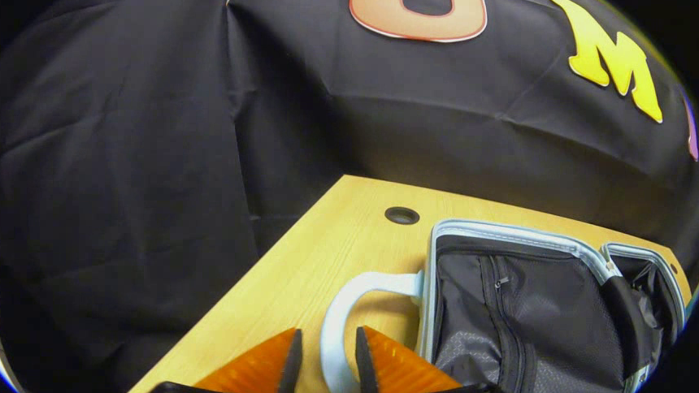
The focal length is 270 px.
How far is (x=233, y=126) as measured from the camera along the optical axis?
468 mm

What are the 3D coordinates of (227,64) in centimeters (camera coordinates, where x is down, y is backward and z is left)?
(-31.8, -42.3, 24.3)

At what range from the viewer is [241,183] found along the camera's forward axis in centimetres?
50.5

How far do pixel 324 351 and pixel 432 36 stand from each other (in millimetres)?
527

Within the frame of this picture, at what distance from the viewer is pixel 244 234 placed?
0.527 meters

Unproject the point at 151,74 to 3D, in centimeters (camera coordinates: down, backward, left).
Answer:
(-26.5, -30.7, 34.4)

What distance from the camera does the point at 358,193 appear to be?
0.431m

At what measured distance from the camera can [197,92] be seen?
0.393m

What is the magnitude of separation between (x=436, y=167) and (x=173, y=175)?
1.624 feet

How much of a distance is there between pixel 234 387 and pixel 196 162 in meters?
0.466

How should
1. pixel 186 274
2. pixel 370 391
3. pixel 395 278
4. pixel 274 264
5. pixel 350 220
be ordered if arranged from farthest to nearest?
pixel 186 274 > pixel 350 220 > pixel 274 264 > pixel 395 278 > pixel 370 391

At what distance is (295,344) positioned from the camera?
0.361 ft

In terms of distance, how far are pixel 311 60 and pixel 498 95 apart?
352mm

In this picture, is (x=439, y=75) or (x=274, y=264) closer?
(x=274, y=264)

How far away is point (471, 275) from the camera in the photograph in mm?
194

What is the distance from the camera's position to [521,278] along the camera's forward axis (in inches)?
7.36

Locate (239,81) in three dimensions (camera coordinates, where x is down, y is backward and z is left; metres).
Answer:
(-0.274, -0.445, 0.218)

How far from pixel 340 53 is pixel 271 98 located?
0.567 ft

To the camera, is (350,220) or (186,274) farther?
(186,274)

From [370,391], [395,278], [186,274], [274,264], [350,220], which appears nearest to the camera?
[370,391]

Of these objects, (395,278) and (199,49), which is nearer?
(395,278)

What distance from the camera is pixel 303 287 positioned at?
224 millimetres

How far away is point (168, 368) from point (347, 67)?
1.792 ft
